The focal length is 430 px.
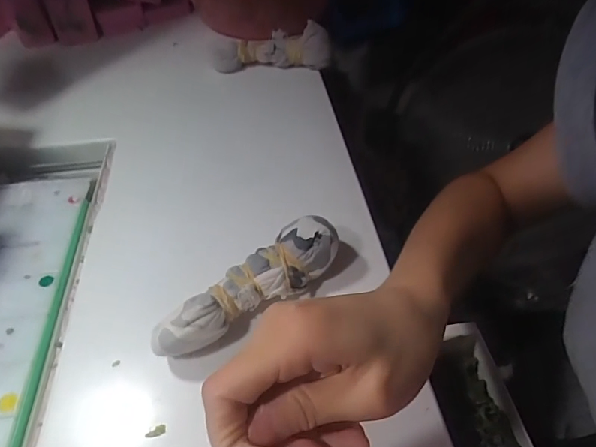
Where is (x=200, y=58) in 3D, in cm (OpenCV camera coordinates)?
(-13.3, -22.3, 57.9)

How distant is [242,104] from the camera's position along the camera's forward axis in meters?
0.641

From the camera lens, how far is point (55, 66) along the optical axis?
619 millimetres

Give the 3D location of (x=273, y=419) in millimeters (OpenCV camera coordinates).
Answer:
(-10, 76, 167)

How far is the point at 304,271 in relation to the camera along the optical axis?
0.322 metres

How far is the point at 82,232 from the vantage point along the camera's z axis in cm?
39.1

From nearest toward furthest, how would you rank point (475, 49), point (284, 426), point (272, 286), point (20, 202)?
point (284, 426) < point (272, 286) < point (20, 202) < point (475, 49)

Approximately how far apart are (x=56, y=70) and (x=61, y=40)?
0.064 m

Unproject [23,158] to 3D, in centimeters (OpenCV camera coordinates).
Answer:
(-30.2, -7.1, 47.1)

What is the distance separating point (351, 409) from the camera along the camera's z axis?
0.164 m

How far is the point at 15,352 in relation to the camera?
11.85 inches

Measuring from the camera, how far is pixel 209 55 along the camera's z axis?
0.566 meters

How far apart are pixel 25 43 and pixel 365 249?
63.7cm

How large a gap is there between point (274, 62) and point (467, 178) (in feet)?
1.043

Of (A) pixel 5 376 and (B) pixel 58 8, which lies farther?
(B) pixel 58 8

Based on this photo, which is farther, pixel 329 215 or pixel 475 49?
pixel 475 49

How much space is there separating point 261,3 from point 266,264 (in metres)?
0.394

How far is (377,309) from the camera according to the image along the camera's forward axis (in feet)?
0.594

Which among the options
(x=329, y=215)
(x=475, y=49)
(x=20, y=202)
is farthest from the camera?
(x=475, y=49)

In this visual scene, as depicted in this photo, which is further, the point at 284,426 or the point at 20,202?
the point at 20,202

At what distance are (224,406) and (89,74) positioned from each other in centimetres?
61.8

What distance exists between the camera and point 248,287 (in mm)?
302

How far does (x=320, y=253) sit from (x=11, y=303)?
0.239 m
